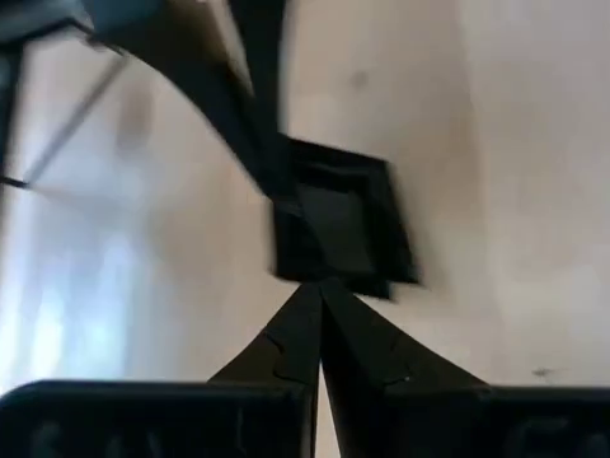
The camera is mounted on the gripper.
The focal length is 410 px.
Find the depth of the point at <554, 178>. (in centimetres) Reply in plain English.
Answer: Roughly 16.4 centimeters from the viewpoint.
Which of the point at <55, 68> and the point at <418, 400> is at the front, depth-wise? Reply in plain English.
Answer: It's the point at <418, 400>.
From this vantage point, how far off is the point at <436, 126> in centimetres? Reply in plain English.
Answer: Roughly 19.4 centimeters from the viewpoint.
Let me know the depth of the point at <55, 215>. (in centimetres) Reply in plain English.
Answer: 38.1 centimeters from the camera.
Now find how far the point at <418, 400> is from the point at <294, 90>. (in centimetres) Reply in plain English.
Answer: approx 22.6 centimeters
